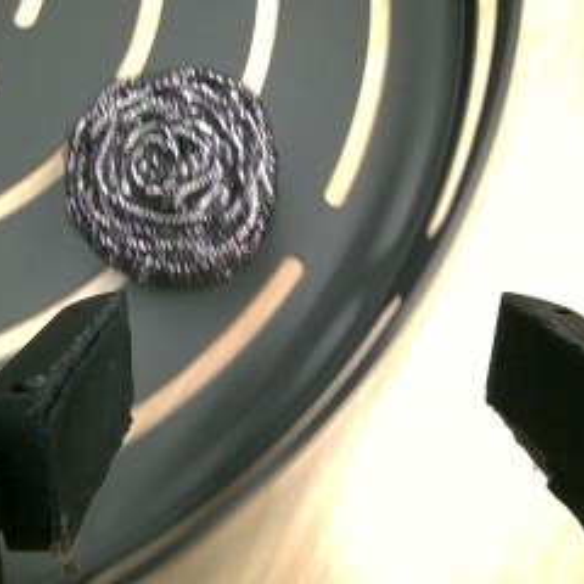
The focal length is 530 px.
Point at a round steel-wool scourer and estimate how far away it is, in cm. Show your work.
Location: (169, 171)
Endpoints: (171, 71), (171, 283)
Apparent size = 283 - 71 = 212 px
Physical size ≈ 5.5 cm
Depth = focal length * physical size / apparent size = 530 * 5.5 / 212 = 13.8 cm
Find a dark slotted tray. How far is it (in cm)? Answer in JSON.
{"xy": [346, 261], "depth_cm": 17.2}
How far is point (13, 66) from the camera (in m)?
0.176
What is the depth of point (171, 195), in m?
0.130
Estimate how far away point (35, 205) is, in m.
0.169
